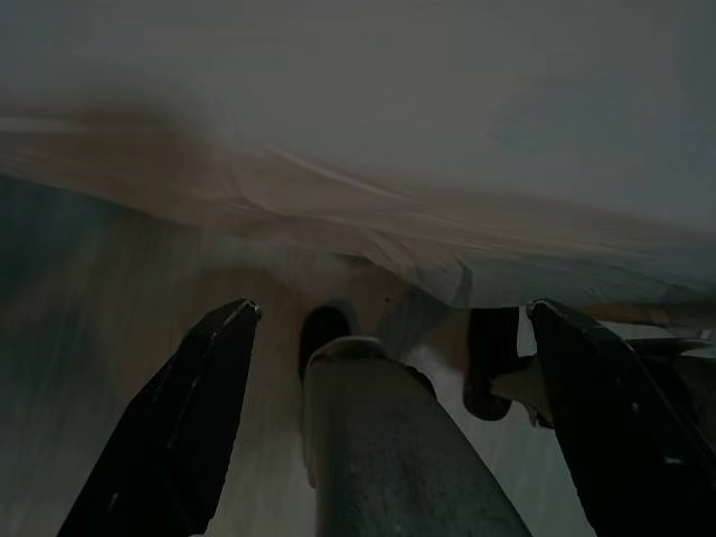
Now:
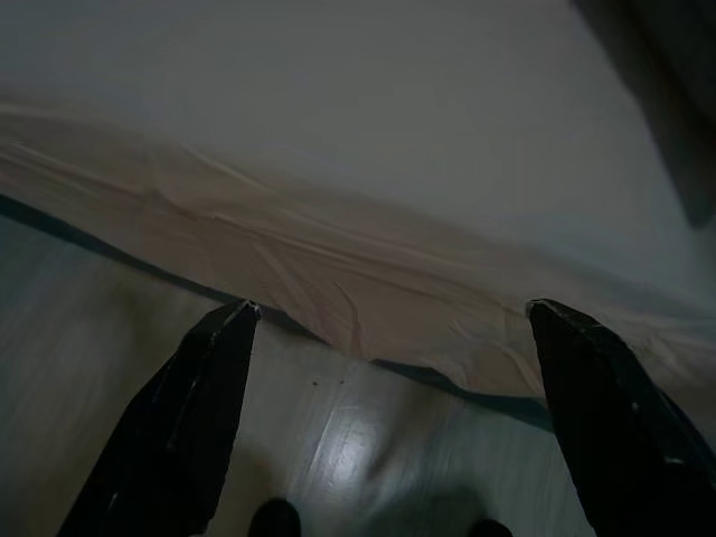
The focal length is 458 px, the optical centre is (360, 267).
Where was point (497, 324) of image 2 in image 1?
[651, 294]
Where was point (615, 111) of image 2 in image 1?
out of view
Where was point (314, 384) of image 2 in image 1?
[386, 294]
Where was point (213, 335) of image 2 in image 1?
on the gripper
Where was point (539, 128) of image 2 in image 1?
out of view
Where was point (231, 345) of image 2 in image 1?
on the gripper
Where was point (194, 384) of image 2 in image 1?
on the gripper
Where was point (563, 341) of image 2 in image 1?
on the gripper
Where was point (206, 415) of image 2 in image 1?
on the gripper
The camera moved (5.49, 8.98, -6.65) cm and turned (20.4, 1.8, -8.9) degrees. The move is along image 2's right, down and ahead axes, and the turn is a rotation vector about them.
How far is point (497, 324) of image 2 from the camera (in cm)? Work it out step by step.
In image 1: (651, 294)
Lens distortion: small
With the camera's turn undone = (651, 294) rotated by (-20.4, -1.8, 8.9) degrees = (640, 516)
Disparity in y = 516 - 324 = 192 px
Pixels from centre = 516 - 267 = 249 px
Depth = (focal length · move down - pixels from centre · move ahead) / disparity = (458 · 8.98 - 249 · (-6.65)) / 192 = (4112.84 - (-1655.85)) / 192 = 5768.69 / 192 = 30.0 cm
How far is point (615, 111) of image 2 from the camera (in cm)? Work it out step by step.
In image 1: out of view, so can't triangulate
Estimated depth ≈ 31.5 cm
